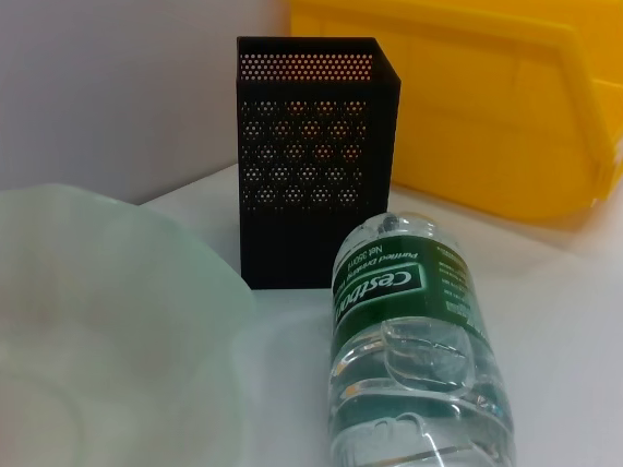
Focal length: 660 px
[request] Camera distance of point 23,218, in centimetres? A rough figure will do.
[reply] 29 cm
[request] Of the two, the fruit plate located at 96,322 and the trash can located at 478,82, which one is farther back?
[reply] the trash can
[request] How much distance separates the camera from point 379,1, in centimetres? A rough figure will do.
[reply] 38 cm
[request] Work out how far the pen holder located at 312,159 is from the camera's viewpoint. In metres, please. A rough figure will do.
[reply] 0.30 m
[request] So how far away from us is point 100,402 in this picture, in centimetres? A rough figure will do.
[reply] 27 cm
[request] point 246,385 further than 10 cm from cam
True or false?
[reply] true
